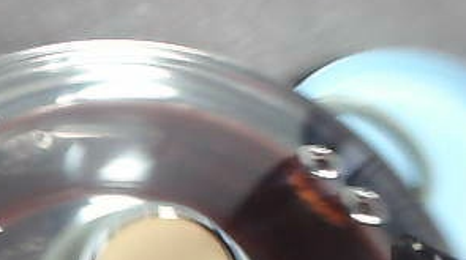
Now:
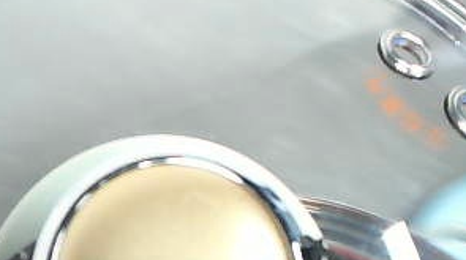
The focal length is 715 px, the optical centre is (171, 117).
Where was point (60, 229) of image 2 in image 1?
moved
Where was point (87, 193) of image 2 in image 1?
moved
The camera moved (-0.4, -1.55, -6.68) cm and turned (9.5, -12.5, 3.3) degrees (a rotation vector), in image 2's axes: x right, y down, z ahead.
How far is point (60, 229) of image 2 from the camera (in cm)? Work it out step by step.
Same point in image 1: it moved, so can't triangulate
Estimated depth ≈ 10.8 cm
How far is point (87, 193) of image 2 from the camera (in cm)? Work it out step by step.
Same point in image 1: it moved, so can't triangulate
Estimated depth ≈ 11.0 cm
